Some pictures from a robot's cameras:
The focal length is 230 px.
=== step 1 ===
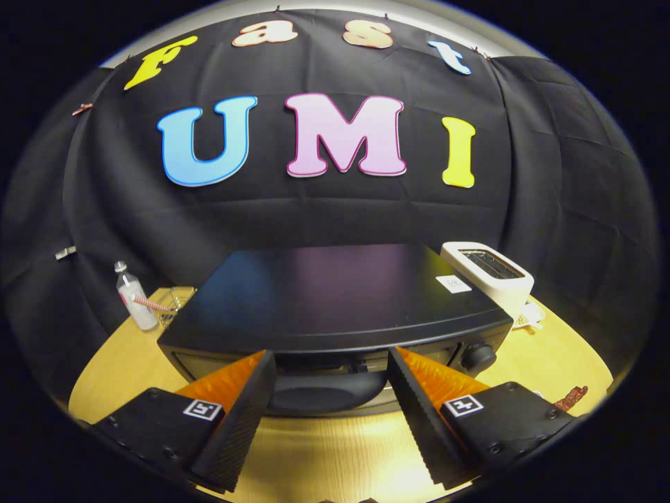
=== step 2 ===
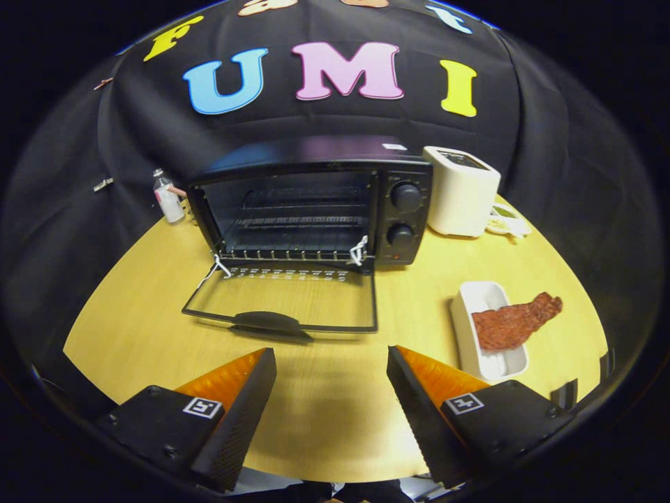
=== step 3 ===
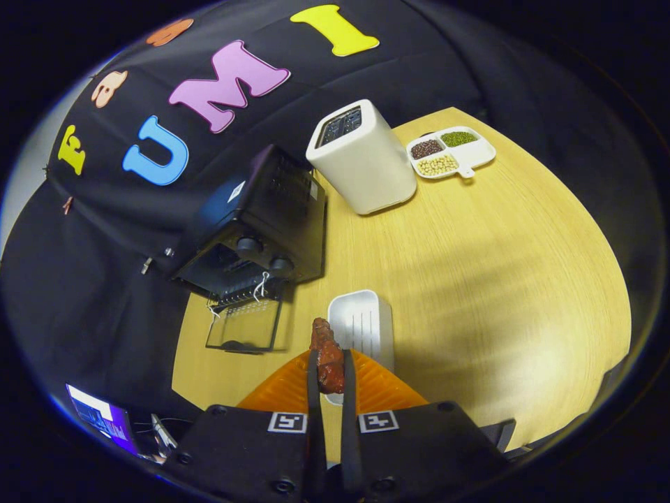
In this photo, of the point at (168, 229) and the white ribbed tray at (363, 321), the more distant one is the point at (168, 229).
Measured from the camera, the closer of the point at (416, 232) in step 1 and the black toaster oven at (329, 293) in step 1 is the black toaster oven at (329, 293) in step 1.
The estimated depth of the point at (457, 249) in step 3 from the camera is 0.271 meters.
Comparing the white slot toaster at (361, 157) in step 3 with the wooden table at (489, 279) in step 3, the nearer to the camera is the wooden table.
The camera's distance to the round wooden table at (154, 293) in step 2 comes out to 0.327 meters.
